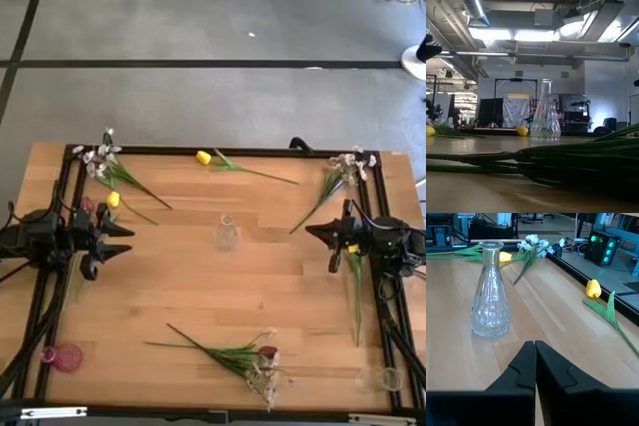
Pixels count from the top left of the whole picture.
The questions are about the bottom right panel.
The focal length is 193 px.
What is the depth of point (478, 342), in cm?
31.0
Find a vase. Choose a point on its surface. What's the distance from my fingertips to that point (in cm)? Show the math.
Where the fingertips would meet: at (530, 351), depth ≈ 10.9 cm
Vase: at (490, 290), depth ≈ 28.2 cm
Ahead = object depth − fingertip depth = 28.2 − 10.9 = 17.3 cm
Right of the fingertips ≈ -4.2 cm
Down from the fingertips ≈ -6.0 cm
Distance = √(ahead² + right² + down²) = √(17.3² + (-4.2)² + (-6.0)²) = 18.8 cm
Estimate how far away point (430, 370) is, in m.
0.260
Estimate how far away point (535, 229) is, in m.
4.769
